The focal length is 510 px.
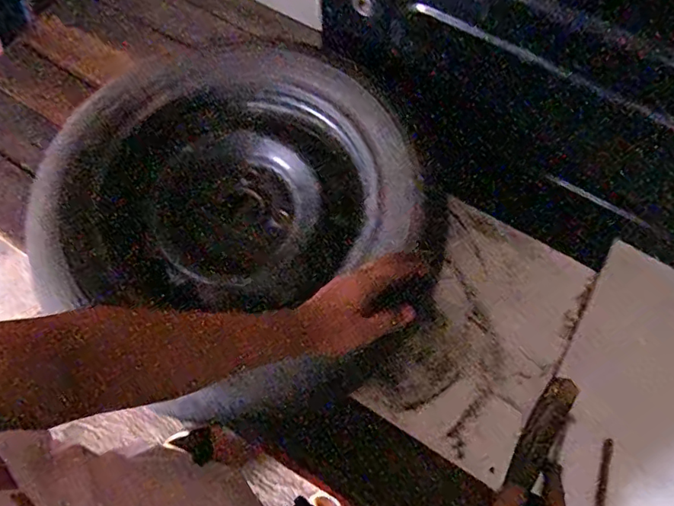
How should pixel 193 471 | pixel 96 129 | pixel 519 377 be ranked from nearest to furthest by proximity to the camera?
pixel 193 471 → pixel 96 129 → pixel 519 377

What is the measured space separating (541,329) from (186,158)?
1.892 feet

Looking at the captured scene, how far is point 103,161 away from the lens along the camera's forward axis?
0.67 meters

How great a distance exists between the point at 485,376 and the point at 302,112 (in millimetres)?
459

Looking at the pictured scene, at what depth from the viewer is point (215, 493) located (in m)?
0.43

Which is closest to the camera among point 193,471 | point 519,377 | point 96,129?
point 193,471

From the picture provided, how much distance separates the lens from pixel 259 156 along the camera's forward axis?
0.72 meters

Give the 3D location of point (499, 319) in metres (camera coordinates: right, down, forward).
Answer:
(0.241, 0.099, 0.773)

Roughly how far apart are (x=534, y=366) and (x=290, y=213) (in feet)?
1.36

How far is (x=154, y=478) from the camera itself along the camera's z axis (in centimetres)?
40.5

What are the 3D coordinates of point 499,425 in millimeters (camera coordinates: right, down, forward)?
(224, 237, 713)

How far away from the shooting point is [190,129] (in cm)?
71.7

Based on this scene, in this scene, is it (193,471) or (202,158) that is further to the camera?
(202,158)

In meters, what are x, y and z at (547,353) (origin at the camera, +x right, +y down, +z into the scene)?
(0.308, 0.146, 0.761)

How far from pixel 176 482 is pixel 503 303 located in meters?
0.54

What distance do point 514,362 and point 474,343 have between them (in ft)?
0.21

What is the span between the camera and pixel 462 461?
0.69 metres

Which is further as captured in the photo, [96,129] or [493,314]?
[493,314]

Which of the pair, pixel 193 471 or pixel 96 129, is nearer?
pixel 193 471

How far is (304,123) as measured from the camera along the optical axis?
2.370 feet

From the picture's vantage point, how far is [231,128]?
0.73 m

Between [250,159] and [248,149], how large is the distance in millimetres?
14

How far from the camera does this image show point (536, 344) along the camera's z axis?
76.4 cm
